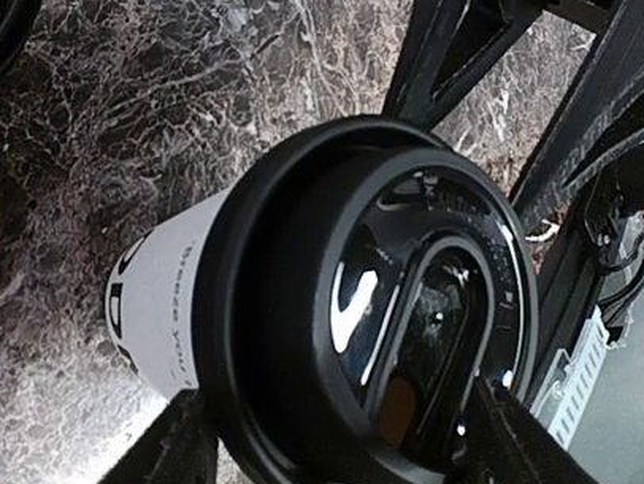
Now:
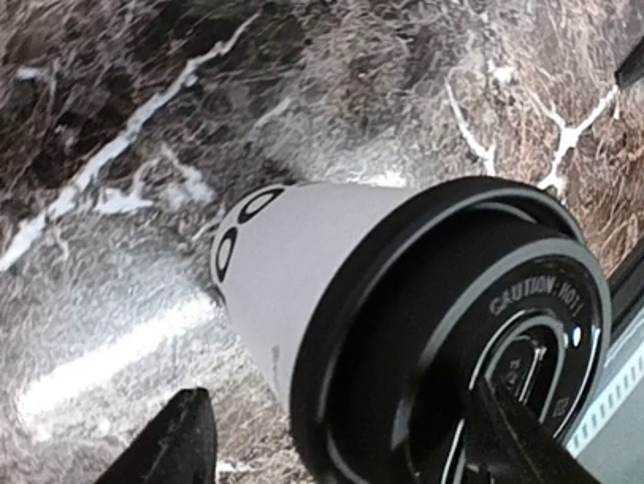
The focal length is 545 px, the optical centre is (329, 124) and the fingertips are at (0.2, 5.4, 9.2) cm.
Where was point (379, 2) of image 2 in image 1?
[113, 141]
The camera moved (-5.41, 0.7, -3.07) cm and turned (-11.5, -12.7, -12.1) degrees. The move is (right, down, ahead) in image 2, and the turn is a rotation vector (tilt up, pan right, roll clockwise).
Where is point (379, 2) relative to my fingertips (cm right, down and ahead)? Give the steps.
Same point in image 1: (113, 141)
Lens distortion: too large to triangulate
Depth by eye ≈ 23.2 cm
Right of the camera = (x - centre x) * depth / focal length = (379 - 329) * 23.2 / 545 = 2.1 cm
Down from the camera = (y - centre y) * depth / focal length = (2 - 124) * 23.2 / 545 = -5.2 cm
From the fingertips = (right, down, depth) - fingertips = (2.1, -5.2, 23.2) - (0.2, 5.4, 9.2) = (1.9, -10.6, 14.0) cm
Between the fingers? no
